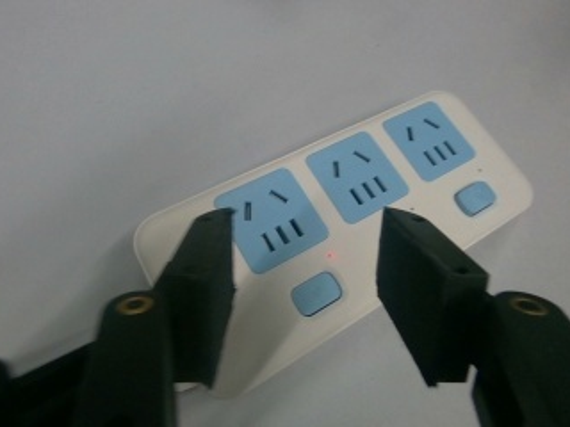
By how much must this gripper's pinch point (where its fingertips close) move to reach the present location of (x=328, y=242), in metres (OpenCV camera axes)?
(0.011, 0.004, 0.036)

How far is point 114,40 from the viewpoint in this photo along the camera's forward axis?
202 mm

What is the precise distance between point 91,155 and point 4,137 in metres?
0.04

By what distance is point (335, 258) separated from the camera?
0.484ft

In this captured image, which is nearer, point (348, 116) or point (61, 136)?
point (61, 136)

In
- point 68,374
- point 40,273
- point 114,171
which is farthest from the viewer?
point 114,171

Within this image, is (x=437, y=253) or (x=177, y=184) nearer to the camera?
(x=437, y=253)

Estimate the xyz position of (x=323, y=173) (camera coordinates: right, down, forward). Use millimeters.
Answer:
(16, -17, 160)

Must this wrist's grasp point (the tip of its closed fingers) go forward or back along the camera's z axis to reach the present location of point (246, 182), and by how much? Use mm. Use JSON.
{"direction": "forward", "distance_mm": 39}

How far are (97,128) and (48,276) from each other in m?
0.07

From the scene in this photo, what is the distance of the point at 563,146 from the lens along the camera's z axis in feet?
0.77

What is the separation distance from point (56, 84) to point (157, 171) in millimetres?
69

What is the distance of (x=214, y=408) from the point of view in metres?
0.15

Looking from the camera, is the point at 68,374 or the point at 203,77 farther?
the point at 203,77

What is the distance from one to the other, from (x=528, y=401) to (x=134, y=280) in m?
0.14

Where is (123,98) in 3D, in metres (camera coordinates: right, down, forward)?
(-0.081, -0.057, 0.190)

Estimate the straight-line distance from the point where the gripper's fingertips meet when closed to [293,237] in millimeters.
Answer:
34

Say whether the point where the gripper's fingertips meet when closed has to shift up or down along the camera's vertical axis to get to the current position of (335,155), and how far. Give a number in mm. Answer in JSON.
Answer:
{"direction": "up", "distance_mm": 32}

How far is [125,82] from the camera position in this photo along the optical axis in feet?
0.64

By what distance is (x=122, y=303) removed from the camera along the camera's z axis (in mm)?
68

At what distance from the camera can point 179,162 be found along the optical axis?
0.18m

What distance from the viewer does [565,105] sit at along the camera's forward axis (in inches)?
9.71

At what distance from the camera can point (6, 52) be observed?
18.7 centimetres

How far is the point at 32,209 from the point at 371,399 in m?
0.16

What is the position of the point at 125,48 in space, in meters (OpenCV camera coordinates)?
(-0.085, -0.087, 0.201)

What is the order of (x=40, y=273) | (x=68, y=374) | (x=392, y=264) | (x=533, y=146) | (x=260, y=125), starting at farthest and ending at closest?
(x=533, y=146), (x=260, y=125), (x=40, y=273), (x=392, y=264), (x=68, y=374)
